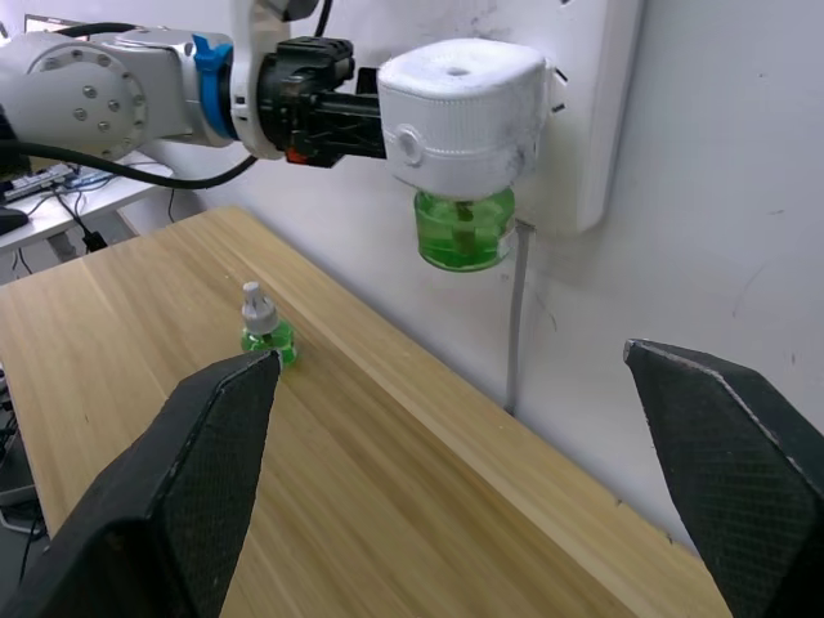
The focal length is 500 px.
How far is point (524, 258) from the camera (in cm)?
33.0
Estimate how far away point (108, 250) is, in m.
0.579
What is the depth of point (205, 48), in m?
0.242
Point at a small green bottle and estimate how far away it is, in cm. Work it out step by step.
Position in the image: (267, 331)
Edge pixels: (244, 323), (289, 325)
Apparent size = sqrt((289 - 244)^2 + (325 - 323)^2) = 45 px
Physical size: about 3.9 cm
Distance = focal length * physical size / apparent size = 500 * 3.9 / 45 = 43.3 cm
